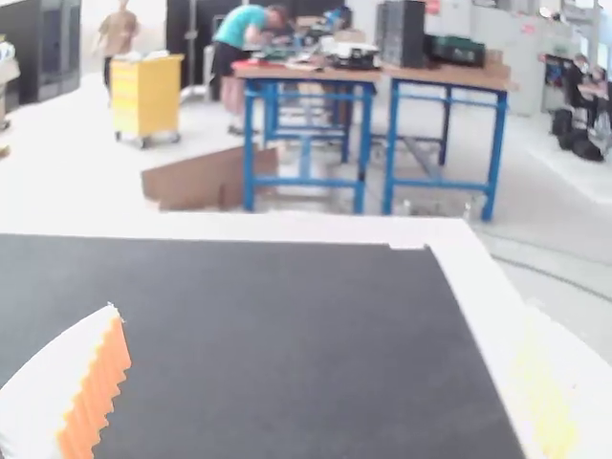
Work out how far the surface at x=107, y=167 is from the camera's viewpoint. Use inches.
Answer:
Its depth is about 158.8 in.
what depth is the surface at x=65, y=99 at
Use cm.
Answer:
708.2 cm or so.
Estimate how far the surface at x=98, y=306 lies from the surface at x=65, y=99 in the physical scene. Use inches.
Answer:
Around 300.1 in, point to point.
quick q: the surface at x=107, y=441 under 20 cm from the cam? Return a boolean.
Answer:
false
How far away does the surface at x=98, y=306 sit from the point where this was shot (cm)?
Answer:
Looks like 72.7 cm.
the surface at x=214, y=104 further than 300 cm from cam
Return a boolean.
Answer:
true
